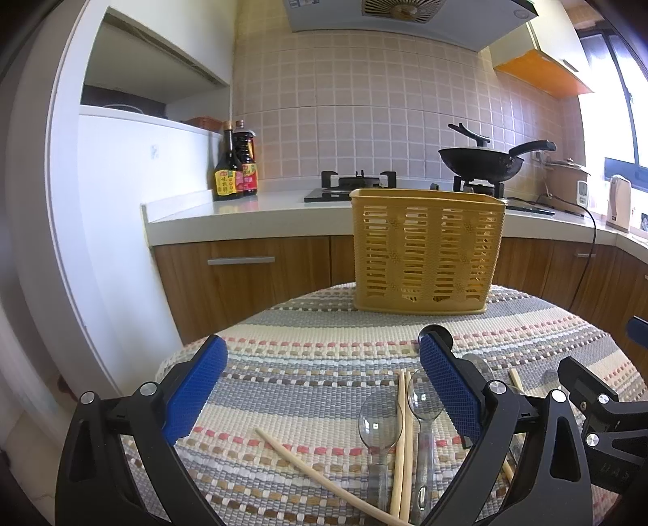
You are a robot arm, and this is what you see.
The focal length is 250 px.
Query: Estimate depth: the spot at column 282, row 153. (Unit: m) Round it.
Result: Around 0.90 m.
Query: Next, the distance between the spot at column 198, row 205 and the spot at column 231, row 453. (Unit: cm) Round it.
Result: They're about 65 cm apart.
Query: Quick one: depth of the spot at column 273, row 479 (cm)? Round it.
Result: Approximately 12 cm.
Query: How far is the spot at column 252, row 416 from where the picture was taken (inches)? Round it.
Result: It's about 7 in away.
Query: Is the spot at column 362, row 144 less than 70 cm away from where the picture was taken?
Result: nope
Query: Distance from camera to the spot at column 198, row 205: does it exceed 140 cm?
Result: nope
